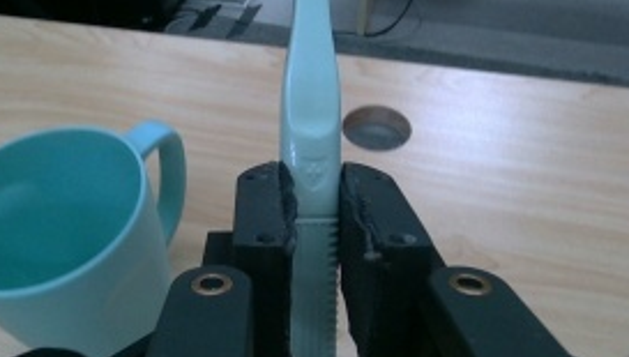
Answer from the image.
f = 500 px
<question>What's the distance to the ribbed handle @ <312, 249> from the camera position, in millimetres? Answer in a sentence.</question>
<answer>From the lens, the ribbed handle @ <312, 249> is about 95 millimetres away.</answer>
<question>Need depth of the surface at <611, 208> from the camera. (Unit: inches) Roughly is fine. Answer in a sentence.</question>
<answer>Relative to the camera, the surface at <611, 208> sits at a depth of 13 inches.</answer>
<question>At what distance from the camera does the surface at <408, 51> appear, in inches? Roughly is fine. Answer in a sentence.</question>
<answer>The depth of the surface at <408, 51> is 61 inches.</answer>
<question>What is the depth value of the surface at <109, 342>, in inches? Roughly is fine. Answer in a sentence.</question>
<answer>The z-distance from the camera to the surface at <109, 342> is 8 inches.</answer>
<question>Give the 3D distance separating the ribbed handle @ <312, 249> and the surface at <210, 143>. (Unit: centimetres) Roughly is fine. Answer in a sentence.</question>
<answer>The estimated distance from the surface at <210, 143> to the ribbed handle @ <312, 249> is 27 centimetres.</answer>
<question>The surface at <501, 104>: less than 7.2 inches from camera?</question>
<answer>no</answer>
